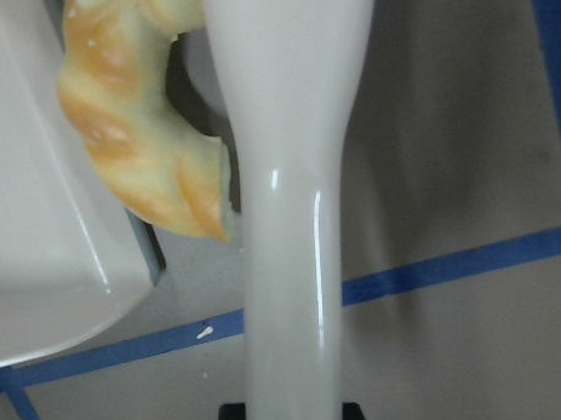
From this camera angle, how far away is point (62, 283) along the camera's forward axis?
214mm

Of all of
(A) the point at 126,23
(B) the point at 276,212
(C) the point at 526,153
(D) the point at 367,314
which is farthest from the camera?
(D) the point at 367,314

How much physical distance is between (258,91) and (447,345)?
0.13 meters

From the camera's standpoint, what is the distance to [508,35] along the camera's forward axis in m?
0.17

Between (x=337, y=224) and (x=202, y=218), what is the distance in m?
0.05

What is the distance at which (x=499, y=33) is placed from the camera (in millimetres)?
172

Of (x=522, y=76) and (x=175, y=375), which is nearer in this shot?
(x=522, y=76)

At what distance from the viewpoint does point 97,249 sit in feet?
0.68

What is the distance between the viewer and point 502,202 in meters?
0.19

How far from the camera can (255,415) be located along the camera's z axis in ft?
0.42

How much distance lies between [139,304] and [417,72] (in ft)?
0.43

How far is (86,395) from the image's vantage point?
0.776ft

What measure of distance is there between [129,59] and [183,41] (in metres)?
0.03

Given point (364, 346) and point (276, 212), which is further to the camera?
point (364, 346)

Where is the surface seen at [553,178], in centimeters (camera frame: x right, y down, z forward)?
(8.6, -1.0, 18.5)

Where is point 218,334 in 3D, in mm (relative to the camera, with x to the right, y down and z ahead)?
(-24, 49, 219)

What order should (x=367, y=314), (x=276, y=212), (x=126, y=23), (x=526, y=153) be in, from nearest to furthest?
1. (x=276, y=212)
2. (x=126, y=23)
3. (x=526, y=153)
4. (x=367, y=314)

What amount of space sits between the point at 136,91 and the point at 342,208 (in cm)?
7.9

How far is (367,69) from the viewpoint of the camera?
180 millimetres

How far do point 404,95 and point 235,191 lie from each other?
2.43 inches

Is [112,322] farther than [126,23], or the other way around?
[112,322]

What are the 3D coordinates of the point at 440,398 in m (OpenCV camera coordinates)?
(0.061, 0.072, 0.216)

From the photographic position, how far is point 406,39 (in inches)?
6.93
